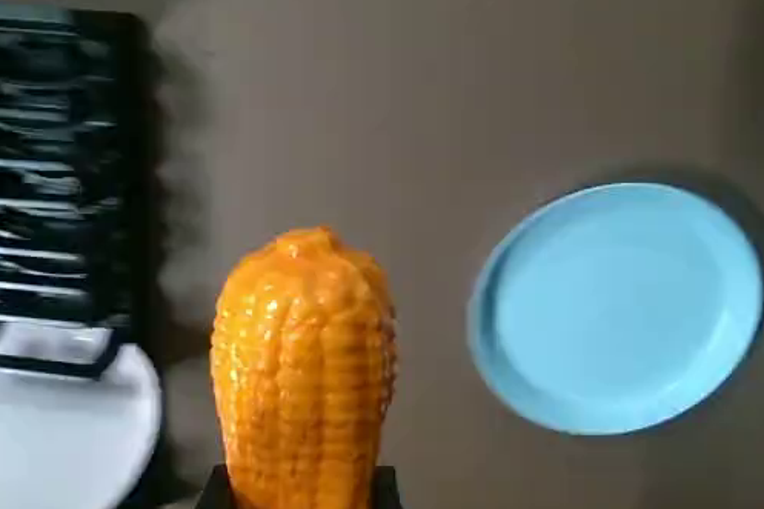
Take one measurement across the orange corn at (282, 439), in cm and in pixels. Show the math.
Real span ≈ 3.6 cm
Opposite edges: (223, 439), (378, 439)
Apparent span = 378 − 223 = 155 px
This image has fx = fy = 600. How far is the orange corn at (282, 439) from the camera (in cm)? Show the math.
Depth = focal length × real span / apparent span = 600 × 3.6 / 155 = 13.9 cm
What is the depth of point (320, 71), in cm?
37.5
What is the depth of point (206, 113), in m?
0.391
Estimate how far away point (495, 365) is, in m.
0.430
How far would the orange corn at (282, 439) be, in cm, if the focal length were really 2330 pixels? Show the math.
Depth = focal length × real span / apparent span = 2330 × 3.6 / 155 = 54.1 cm
